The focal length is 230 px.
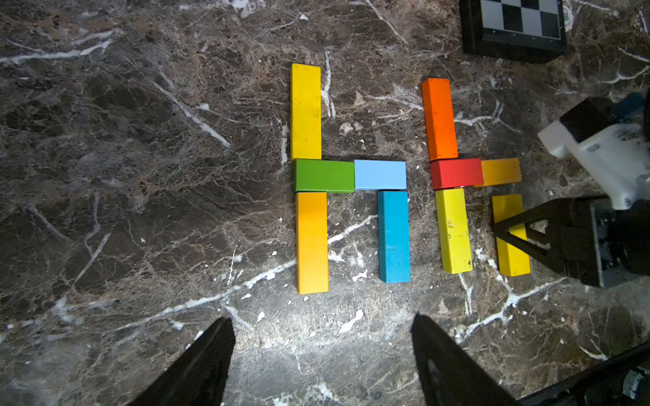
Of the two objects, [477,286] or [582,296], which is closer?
[477,286]

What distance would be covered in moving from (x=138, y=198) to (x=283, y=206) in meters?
0.13

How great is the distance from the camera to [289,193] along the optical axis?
0.765 ft

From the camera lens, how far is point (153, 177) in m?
0.20

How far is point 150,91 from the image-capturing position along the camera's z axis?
0.21 m

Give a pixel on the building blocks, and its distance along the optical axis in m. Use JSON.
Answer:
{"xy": [324, 176], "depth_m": 0.226}

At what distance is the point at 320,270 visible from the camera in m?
0.22

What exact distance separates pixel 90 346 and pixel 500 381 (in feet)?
1.40

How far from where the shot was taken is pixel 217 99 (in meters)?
0.22

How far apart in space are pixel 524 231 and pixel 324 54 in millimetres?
299

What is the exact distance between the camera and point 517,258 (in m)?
0.28

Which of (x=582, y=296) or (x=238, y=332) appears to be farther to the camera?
(x=582, y=296)

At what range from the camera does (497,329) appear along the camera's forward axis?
27.9cm

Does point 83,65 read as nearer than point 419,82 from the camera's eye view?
Yes

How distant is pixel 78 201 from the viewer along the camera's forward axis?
0.19 m

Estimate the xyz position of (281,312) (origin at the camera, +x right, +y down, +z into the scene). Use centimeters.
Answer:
(-3.7, 10.6, 22.3)

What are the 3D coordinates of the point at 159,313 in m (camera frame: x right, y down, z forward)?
(-0.140, 0.095, 0.199)

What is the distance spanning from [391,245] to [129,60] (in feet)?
0.98
